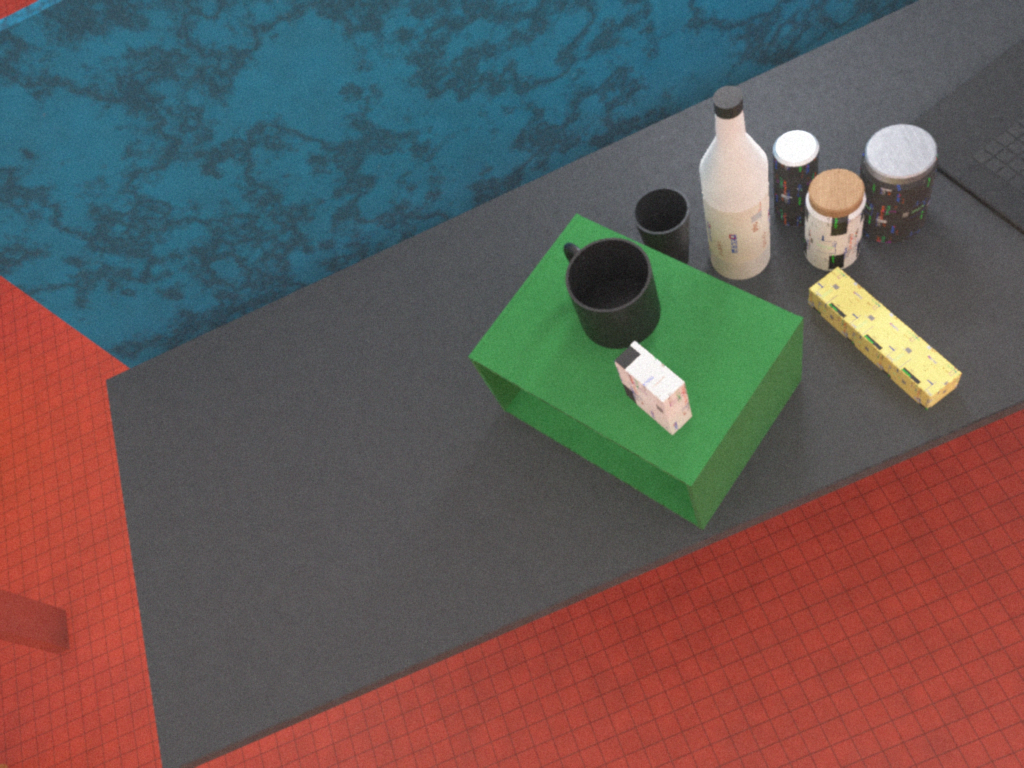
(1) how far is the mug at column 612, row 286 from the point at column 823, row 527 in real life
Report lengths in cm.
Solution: Around 111.9 centimetres
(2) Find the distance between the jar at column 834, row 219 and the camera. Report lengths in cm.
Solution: Around 109.0 centimetres
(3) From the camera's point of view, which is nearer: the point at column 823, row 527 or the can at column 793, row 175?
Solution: The can at column 793, row 175
